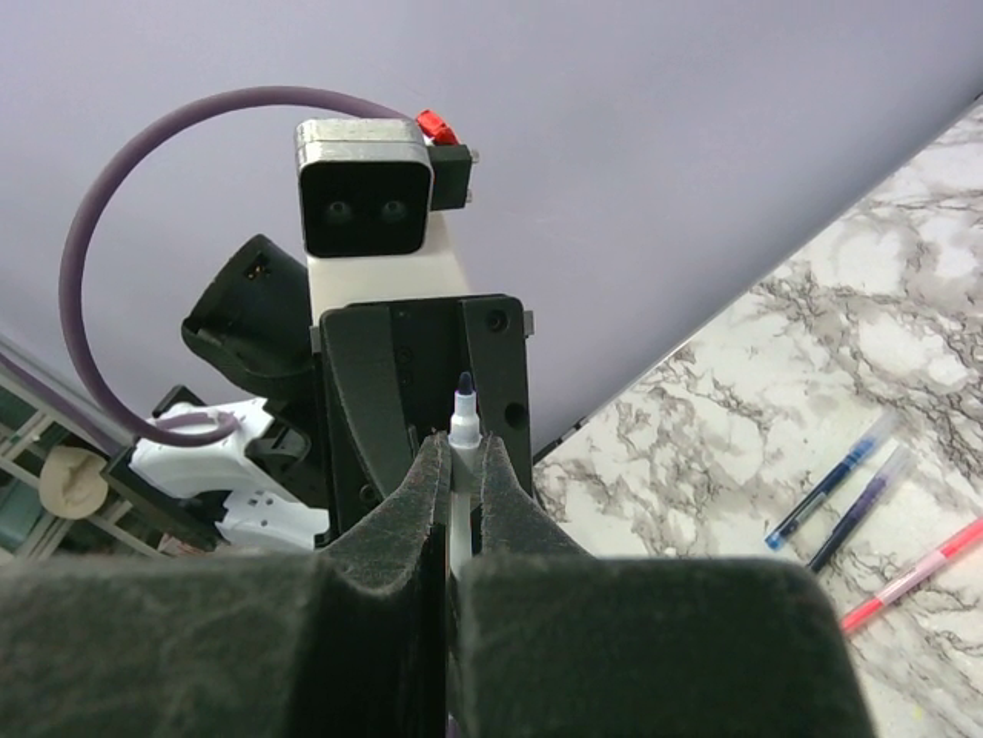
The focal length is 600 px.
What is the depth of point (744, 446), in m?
0.548
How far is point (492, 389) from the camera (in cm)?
19.2
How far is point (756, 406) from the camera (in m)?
0.569
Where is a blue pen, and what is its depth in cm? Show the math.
Position in the image: (882, 429)
Endpoints: (768, 545), (895, 415)
Size in pixels = √((895 - 768)² + (545 - 415)²) = 182 px
Physical size ≈ 14.3 cm
Distance = focal length × physical size / size in pixels = 600 × 14.3 / 182 = 47.1 cm
